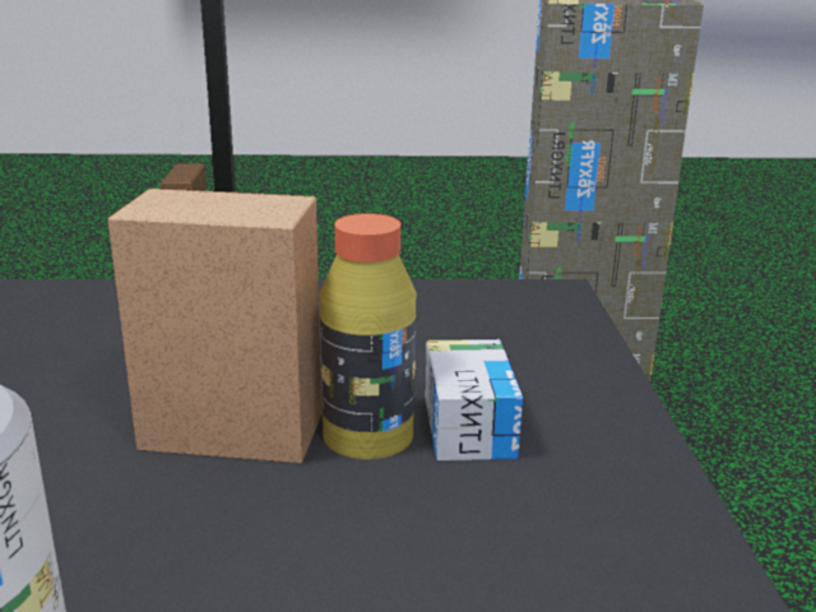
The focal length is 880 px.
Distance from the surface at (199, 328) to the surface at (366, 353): 77 millimetres
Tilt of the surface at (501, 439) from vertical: 0°
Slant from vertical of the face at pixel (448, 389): 90°
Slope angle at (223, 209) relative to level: 0°
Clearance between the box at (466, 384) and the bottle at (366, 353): 9 millimetres
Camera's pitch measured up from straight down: 67°
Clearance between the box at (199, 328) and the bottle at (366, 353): 4 millimetres
